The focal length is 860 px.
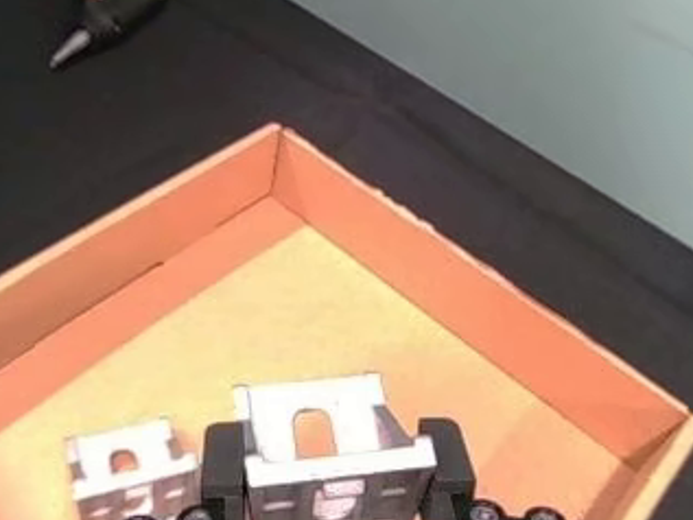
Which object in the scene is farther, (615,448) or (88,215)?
(88,215)

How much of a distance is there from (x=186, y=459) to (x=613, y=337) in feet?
0.671

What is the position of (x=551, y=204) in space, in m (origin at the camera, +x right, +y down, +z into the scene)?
(0.099, -0.028, 0.429)

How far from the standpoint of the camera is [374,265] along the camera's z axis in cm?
37.2

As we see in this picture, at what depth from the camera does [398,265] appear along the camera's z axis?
1.192 feet

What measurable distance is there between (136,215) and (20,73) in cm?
15.2

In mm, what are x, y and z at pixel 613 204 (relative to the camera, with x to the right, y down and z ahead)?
(131, -29, 437)

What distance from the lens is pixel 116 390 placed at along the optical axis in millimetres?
312

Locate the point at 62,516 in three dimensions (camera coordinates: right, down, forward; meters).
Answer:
(-0.091, 0.082, 0.277)

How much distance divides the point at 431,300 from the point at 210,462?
0.215m

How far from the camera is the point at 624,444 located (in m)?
0.336

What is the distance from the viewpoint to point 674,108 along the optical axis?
0.686m

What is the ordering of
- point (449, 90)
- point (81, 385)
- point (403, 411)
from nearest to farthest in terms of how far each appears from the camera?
1. point (81, 385)
2. point (403, 411)
3. point (449, 90)

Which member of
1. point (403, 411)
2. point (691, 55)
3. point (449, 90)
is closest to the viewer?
point (403, 411)

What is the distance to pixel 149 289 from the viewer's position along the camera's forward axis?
345 millimetres

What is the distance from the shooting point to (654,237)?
16.81 inches

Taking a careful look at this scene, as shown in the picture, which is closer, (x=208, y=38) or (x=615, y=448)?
(x=615, y=448)

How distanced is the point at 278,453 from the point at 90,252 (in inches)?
6.90

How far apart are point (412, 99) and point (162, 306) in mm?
196

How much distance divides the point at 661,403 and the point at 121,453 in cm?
18.7

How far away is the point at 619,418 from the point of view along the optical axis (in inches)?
13.05

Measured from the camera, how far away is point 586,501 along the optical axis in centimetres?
32.4

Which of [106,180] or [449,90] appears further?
[449,90]
